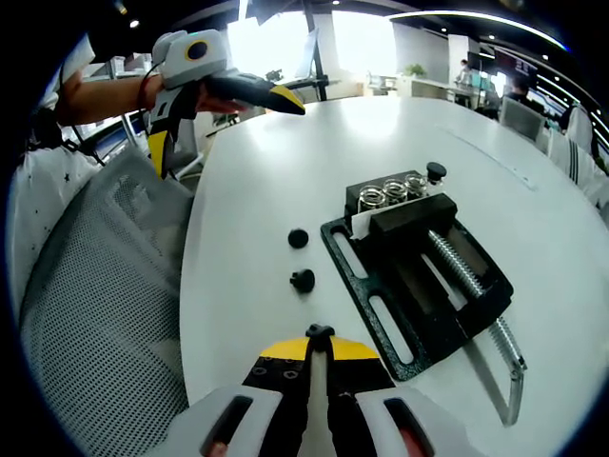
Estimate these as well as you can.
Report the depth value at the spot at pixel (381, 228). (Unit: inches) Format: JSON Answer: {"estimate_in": 5.2}
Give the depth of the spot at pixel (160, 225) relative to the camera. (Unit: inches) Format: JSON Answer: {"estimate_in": 9.0}
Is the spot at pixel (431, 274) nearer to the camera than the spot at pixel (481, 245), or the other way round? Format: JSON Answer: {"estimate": "spot at pixel (431, 274)"}
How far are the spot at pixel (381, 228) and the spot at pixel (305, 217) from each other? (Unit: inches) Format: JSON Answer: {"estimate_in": 4.0}
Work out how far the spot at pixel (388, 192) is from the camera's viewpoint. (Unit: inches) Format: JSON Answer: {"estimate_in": 5.8}
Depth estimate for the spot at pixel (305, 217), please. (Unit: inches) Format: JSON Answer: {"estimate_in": 8.5}
